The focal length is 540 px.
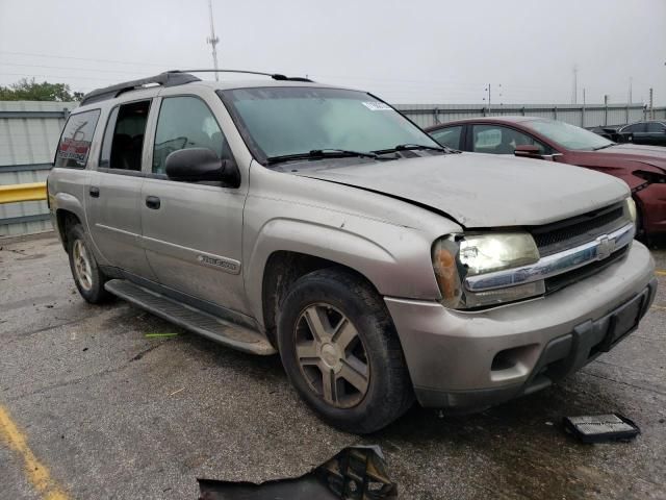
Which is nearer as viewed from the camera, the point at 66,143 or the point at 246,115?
the point at 246,115

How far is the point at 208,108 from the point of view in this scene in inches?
128

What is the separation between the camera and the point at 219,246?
9.98 ft

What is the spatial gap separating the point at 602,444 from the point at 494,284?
99 cm

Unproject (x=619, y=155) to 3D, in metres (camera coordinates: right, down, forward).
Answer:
(3.09, -1.02, 5.80)

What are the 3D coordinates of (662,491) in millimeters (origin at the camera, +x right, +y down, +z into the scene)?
(1284, 939, 2096)

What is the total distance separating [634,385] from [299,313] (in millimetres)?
1902

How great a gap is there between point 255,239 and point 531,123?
16.1ft

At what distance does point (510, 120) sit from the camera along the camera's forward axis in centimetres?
657

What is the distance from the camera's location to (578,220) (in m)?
2.42

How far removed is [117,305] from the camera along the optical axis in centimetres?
505

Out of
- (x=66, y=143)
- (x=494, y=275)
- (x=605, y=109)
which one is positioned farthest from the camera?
(x=605, y=109)

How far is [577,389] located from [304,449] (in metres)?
1.53

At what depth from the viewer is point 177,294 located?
3672 millimetres

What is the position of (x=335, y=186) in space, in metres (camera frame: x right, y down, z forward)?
(0.01, -0.29, 2.50)

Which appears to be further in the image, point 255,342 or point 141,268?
point 141,268

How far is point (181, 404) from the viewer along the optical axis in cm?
302

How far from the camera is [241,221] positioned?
9.40ft

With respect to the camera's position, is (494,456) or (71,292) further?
(71,292)

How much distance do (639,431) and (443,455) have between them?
0.90m

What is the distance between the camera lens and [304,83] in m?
3.74

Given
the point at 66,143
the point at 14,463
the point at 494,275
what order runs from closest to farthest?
the point at 494,275
the point at 14,463
the point at 66,143

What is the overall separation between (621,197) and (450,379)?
147 cm
